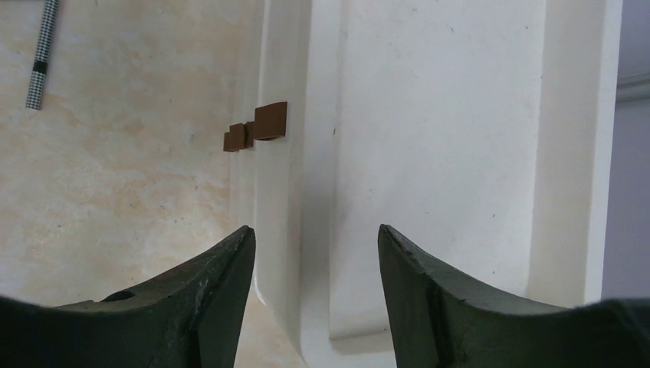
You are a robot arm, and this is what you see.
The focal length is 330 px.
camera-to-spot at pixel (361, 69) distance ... 179 mm
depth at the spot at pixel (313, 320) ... 165 mm
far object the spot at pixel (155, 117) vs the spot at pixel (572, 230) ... the spot at pixel (155, 117)
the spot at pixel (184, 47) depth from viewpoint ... 362 mm
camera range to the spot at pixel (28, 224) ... 314 mm
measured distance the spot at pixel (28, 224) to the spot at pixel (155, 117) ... 156 mm
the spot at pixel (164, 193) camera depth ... 361 mm
